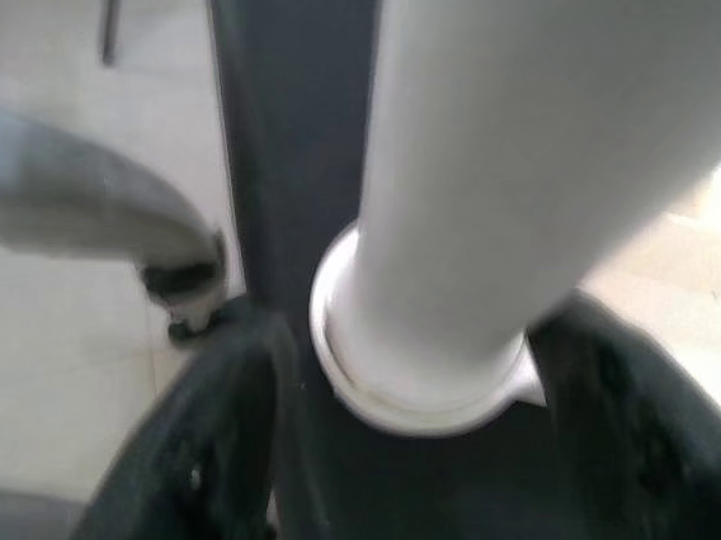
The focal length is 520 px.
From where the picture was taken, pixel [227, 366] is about 77mm away.
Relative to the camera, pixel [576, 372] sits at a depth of 77mm.
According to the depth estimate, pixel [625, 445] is 67mm from the camera.
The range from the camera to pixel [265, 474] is 85mm.
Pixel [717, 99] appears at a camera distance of 60mm.
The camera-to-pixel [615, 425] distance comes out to 69mm.
